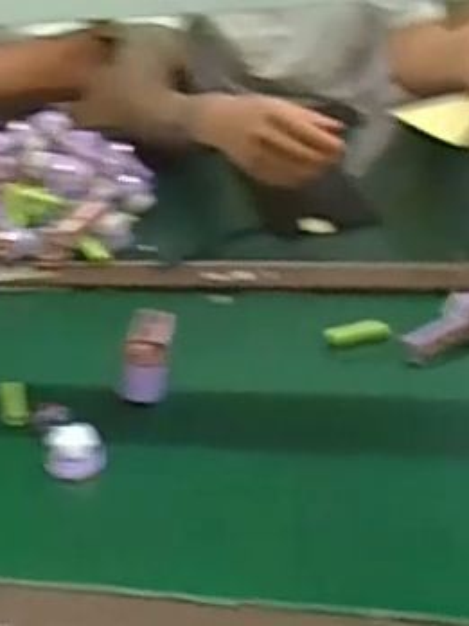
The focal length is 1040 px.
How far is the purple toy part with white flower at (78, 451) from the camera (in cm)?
81.9
